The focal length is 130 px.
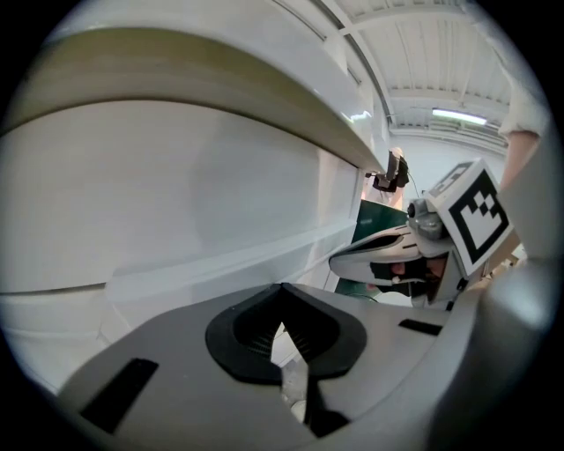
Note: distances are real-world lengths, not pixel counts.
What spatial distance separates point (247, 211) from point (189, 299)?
7.2 centimetres

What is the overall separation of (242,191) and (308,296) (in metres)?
0.09

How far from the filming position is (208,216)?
78 millimetres

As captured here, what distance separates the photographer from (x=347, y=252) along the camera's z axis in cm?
14.7

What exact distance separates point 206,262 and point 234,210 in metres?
0.04

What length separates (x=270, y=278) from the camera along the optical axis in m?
0.11

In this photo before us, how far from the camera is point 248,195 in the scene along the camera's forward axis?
91 mm

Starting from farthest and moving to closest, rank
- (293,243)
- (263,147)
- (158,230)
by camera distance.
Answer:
(293,243), (263,147), (158,230)

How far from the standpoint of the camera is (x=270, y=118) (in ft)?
0.28

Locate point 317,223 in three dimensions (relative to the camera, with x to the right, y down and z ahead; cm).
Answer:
(4.0, 0.0, 14.4)

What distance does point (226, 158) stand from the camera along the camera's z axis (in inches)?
3.03

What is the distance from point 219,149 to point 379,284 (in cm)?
19.1

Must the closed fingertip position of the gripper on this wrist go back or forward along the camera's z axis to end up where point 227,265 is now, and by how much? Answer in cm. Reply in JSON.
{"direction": "back", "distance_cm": 2.1}

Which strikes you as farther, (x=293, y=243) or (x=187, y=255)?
(x=293, y=243)

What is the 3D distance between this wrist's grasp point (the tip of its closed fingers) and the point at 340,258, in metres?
0.07

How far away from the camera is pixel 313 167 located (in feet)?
0.41

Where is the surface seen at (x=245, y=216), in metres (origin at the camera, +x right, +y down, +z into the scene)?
(-0.025, -0.005, 0.088)

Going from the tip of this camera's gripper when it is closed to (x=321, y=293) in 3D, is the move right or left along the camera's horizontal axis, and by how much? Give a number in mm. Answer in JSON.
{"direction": "right", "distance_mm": 19}

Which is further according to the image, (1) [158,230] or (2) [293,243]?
(2) [293,243]

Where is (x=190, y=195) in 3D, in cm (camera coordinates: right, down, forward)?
(-5.4, -1.7, 6.9)

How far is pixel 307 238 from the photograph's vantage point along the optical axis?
0.434 feet

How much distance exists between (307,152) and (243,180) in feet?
0.23

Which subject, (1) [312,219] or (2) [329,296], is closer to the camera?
(2) [329,296]

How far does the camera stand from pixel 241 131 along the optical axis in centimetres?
7.9

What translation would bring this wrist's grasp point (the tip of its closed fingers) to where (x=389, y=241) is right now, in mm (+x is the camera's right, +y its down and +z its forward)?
(124, -30, 26)

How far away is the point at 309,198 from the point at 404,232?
12.3 cm

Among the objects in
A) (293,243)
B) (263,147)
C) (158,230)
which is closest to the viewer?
(158,230)
